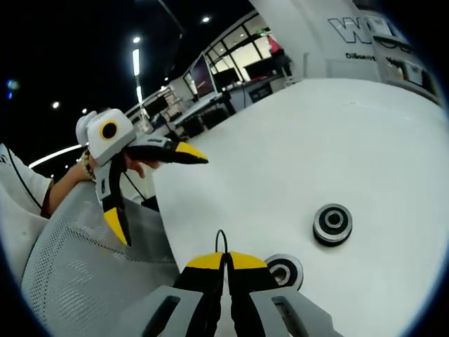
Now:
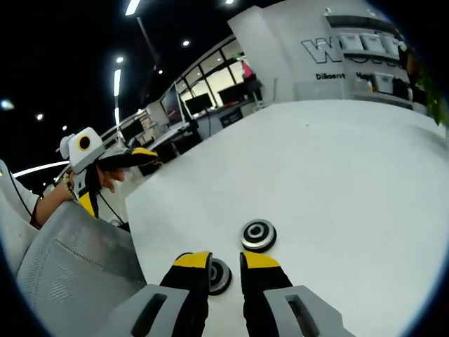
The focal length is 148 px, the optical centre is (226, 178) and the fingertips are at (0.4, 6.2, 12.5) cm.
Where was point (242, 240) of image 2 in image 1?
[316, 229]
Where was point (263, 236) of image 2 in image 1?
[342, 227]
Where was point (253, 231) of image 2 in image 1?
[331, 219]
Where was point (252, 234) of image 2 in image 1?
[329, 222]
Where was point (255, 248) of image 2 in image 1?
[332, 242]
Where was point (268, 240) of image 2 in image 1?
[347, 232]
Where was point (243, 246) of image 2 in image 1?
[316, 236]
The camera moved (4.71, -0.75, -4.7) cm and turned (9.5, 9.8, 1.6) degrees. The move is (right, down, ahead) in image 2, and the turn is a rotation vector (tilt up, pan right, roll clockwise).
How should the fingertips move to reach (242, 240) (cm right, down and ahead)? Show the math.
Match in image 1: (316, 229)
Lens distortion: too large to triangulate
Depth by eye ≈ 16.3 cm
Right of the camera ≈ 1.9 cm
Down from the camera ≈ 7.2 cm
From the fingertips = (right, down, depth) - fingertips = (1.9, 7.2, 16.3) - (0.4, 6.2, 12.5) = (1.5, 1.0, 3.8) cm
Would the fingertips close on that exact spot? no
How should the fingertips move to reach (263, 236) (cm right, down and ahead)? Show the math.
Match in image 1: (342, 227)
Lens distortion: too large to triangulate
Depth by eye ≈ 15.6 cm
Right of the camera ≈ 4.2 cm
Down from the camera ≈ 6.5 cm
From the fingertips = (right, down, depth) - fingertips = (4.2, 6.5, 15.6) - (0.4, 6.2, 12.5) = (3.8, 0.3, 3.1) cm
Would the fingertips close on that exact spot? no
